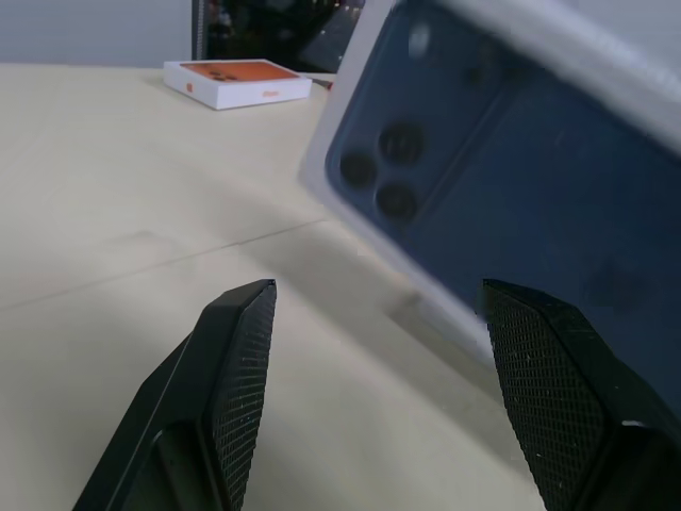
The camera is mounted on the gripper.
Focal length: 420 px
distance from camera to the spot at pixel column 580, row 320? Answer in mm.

approx. 74 mm

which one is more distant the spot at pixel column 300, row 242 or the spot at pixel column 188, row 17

the spot at pixel column 188, row 17

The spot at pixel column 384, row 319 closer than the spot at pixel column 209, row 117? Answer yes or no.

yes

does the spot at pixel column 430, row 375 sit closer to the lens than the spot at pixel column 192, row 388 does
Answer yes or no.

no

